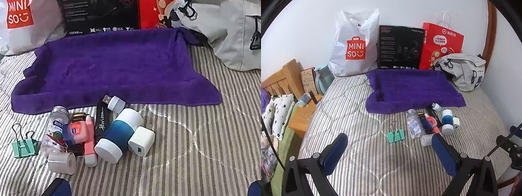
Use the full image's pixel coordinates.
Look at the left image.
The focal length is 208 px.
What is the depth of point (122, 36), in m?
0.455
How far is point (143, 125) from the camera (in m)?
0.318
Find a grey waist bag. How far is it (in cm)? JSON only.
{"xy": [250, 23], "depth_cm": 32.9}
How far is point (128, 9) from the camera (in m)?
0.461
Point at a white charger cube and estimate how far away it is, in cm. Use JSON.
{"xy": [141, 141], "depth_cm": 26.9}
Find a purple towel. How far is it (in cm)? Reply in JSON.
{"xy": [112, 67], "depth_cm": 41.3}
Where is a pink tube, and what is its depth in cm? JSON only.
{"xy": [88, 141], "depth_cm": 28.5}
